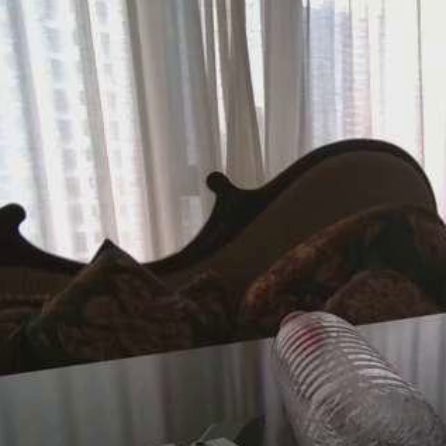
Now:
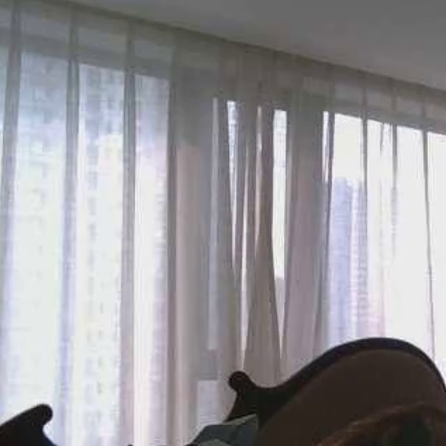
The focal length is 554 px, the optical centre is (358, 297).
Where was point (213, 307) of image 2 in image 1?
[187, 114]
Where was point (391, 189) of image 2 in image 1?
out of view
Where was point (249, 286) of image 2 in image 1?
[225, 91]
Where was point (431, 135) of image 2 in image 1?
out of view
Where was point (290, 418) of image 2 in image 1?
[272, 220]
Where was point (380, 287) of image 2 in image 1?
[367, 95]
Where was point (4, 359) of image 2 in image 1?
out of view
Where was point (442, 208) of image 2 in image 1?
[435, 4]
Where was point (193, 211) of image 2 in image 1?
[155, 2]
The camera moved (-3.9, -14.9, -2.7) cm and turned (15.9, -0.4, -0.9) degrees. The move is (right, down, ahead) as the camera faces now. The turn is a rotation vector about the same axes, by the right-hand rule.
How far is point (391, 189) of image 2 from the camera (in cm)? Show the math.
Match in image 1: out of view, so can't triangulate
Depth by eye ≈ 274.5 cm
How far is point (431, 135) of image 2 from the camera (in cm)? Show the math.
Match in image 1: out of view, so can't triangulate
Depth by eye ≈ 286.7 cm
